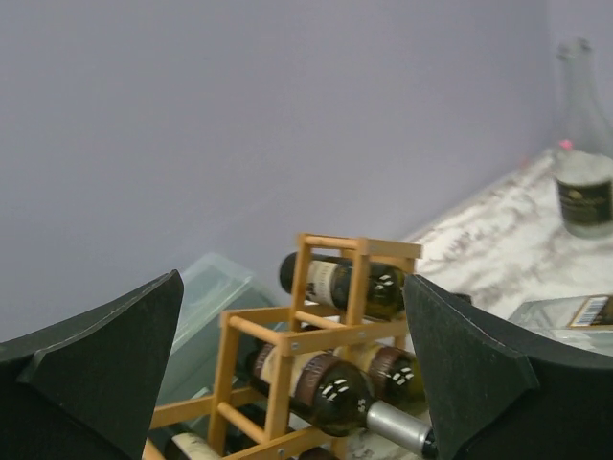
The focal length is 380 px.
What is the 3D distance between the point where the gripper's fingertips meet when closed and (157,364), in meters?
0.056

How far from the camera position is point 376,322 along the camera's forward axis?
0.478m

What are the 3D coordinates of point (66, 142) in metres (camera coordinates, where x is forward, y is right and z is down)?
(0.584, -0.382, -0.145)

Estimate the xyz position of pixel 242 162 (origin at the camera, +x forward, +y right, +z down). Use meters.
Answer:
(0.676, -0.120, -0.130)

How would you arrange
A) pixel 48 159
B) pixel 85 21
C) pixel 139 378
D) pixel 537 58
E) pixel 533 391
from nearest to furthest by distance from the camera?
pixel 533 391 → pixel 139 378 → pixel 85 21 → pixel 48 159 → pixel 537 58

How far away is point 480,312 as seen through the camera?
0.333ft

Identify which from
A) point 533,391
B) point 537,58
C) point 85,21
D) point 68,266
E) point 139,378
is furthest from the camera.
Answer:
point 537,58

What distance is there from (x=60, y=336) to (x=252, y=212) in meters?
0.635

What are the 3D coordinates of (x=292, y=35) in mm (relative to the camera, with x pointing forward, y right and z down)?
(625, -29, -333)

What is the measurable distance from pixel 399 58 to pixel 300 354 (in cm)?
56.9

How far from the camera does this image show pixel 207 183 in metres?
0.671

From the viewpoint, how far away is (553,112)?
83.3 centimetres

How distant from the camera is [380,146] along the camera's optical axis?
0.741 metres

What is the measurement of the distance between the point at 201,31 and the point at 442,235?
1.913 feet

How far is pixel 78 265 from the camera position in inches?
25.69

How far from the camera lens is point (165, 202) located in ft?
2.168

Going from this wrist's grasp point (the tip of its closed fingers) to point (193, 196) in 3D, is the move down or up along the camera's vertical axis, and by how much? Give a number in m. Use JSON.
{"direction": "up", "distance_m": 0.086}

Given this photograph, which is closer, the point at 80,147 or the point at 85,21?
the point at 85,21

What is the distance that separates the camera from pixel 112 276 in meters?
0.677

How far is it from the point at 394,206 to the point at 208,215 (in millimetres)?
382

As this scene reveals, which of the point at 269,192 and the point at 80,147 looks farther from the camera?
the point at 269,192

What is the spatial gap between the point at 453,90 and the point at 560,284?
415mm

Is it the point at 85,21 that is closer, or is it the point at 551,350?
the point at 551,350

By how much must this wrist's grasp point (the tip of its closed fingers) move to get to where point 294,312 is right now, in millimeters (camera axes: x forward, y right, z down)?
(367, -14, 88)

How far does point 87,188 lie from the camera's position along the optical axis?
616mm

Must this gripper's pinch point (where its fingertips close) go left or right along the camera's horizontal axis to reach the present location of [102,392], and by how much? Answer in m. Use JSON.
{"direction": "left", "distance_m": 0.045}

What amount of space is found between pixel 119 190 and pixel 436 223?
0.630 meters
